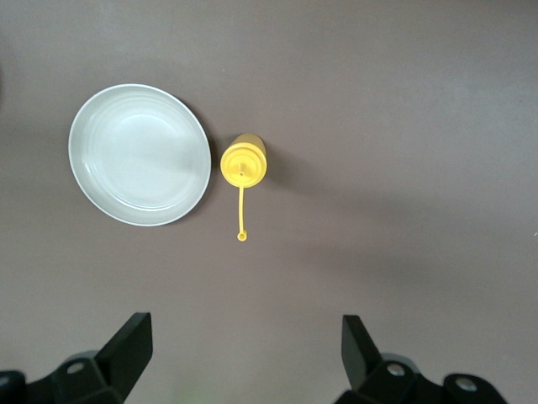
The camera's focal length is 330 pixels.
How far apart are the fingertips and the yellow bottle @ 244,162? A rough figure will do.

about 19 centimetres

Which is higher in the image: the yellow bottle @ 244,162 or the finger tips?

the yellow bottle @ 244,162

